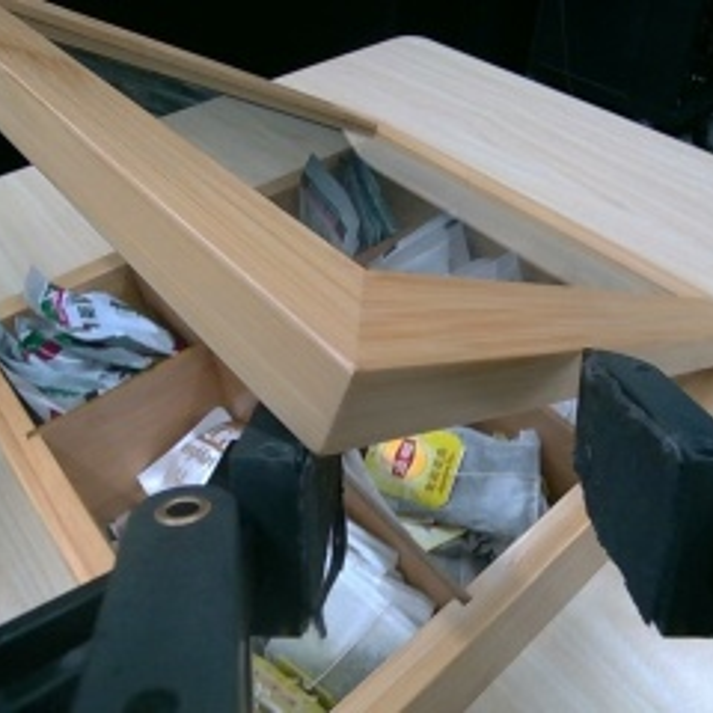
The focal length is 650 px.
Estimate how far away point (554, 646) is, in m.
0.243
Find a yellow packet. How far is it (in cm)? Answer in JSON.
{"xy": [414, 461], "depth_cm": 22.7}
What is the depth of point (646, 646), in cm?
24.3
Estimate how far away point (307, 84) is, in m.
0.585
